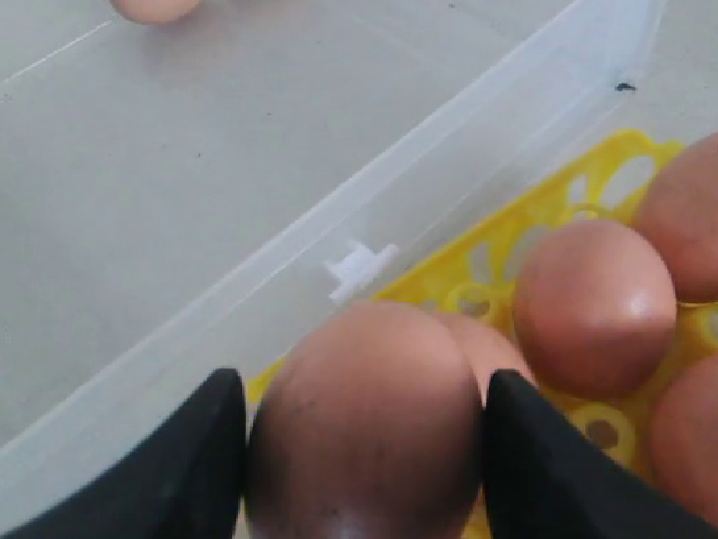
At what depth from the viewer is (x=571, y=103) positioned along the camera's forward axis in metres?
0.286

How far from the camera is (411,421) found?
10.0 cm

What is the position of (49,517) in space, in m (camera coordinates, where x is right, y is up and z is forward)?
(-0.034, -0.027, 0.073)

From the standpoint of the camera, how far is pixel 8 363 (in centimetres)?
24.7

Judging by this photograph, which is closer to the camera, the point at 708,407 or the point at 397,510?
the point at 397,510

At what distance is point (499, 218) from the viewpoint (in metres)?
0.222

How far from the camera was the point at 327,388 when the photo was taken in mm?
102

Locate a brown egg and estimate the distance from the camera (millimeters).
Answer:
(365,442), 98 millimeters

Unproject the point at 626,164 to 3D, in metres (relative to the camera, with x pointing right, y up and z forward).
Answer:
(0.099, 0.039, 0.238)

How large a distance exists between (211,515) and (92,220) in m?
0.212

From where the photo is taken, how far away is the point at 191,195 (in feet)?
0.927

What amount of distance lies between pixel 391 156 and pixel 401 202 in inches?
1.00

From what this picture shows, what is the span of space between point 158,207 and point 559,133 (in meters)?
0.176

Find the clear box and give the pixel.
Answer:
(478,139)

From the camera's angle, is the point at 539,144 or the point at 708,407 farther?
the point at 539,144

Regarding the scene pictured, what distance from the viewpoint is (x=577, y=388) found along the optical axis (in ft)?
0.582

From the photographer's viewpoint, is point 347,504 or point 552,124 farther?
point 552,124

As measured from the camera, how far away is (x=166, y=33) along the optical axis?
345mm

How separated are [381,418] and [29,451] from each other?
0.333ft
